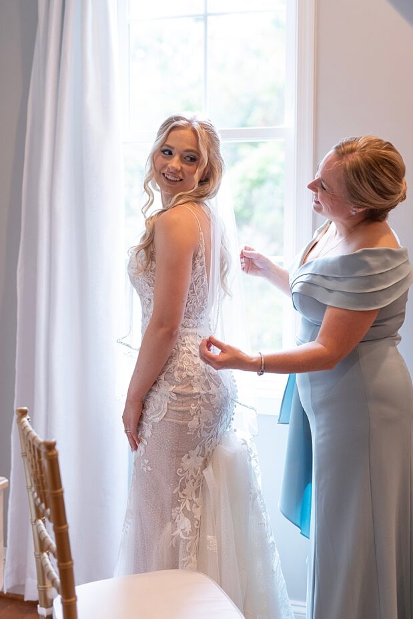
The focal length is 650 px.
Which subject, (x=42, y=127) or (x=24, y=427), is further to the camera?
(x=42, y=127)

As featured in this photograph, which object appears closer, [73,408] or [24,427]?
[24,427]

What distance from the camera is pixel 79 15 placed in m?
2.44

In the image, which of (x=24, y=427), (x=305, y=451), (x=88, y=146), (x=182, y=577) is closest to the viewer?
(x=24, y=427)

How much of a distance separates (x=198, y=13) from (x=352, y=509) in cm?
192

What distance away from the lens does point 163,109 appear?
2.64 meters

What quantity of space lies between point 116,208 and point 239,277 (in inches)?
26.3

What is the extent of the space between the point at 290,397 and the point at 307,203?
72 cm

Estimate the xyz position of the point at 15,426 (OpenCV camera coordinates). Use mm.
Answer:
(-751, 458, 2567)

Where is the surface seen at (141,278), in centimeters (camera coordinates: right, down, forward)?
(-19, -9, 195)

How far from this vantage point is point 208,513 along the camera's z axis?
72.6 inches

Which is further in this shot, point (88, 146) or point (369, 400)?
point (88, 146)

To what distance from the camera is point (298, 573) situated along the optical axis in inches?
97.5

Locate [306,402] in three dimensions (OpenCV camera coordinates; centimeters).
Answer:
(30, 27, 193)

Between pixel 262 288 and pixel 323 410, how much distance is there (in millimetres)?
855

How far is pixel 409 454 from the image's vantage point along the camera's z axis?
1853 mm

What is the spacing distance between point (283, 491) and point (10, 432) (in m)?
1.28

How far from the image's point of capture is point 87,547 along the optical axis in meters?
2.52

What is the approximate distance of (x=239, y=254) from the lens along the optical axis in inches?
88.3

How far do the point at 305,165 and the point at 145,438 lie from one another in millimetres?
1124

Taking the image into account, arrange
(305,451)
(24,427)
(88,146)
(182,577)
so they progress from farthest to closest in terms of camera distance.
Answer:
(88,146)
(305,451)
(182,577)
(24,427)

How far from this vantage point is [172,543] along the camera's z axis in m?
1.84

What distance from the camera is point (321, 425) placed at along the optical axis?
187cm
